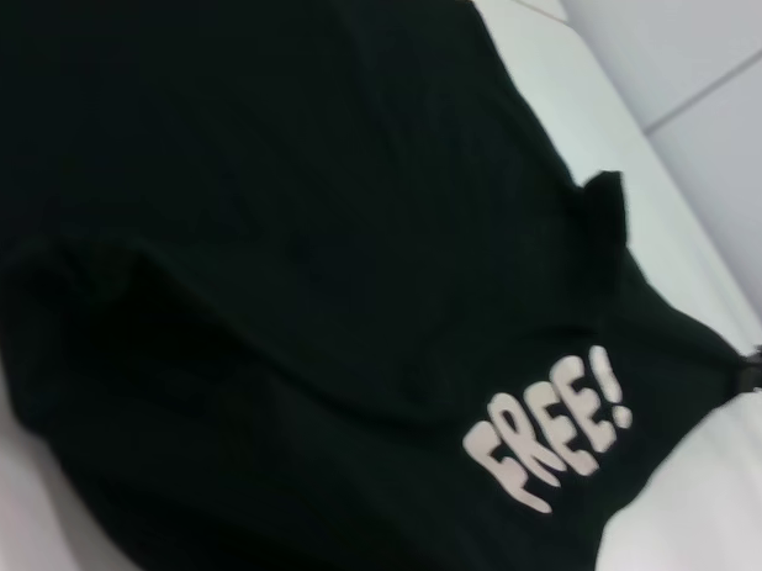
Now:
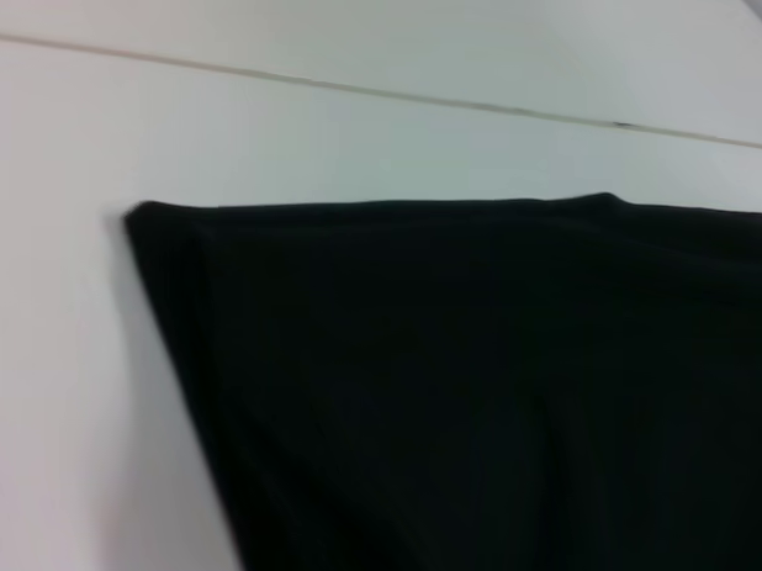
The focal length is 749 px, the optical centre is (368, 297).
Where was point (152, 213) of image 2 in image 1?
out of view
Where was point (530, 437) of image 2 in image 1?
[215, 102]
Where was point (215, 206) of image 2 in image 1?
out of view
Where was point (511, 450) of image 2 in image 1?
[196, 106]
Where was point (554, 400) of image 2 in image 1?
[240, 85]
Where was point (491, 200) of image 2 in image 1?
out of view
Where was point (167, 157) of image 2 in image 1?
out of view
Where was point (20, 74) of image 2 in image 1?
out of view
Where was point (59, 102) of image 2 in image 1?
out of view
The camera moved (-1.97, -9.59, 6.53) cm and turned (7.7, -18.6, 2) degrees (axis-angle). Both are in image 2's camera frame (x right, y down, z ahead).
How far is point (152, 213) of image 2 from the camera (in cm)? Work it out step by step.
Same point in image 1: out of view, so can't triangulate
Depth by eye ≈ 27.5 cm
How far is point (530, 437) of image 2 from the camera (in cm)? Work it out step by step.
Same point in image 1: (215, 102)
Lens distortion: small
Without the rotation = (215, 102) rotated by (-7.7, 18.6, -2) degrees = (457, 210)
Parallax in y = 210 - 437 = -227 px
Pixels from centre = 210 - 297 = -87 px
Depth = (focal length × move down - pixels from centre × move ahead) / parallax = (749 × (-9.59) - (-87) × 6.53) / (-227) = (-7182.91 - (-568.11)) / (-227) = -6614.8 / (-227) = 29.1 cm
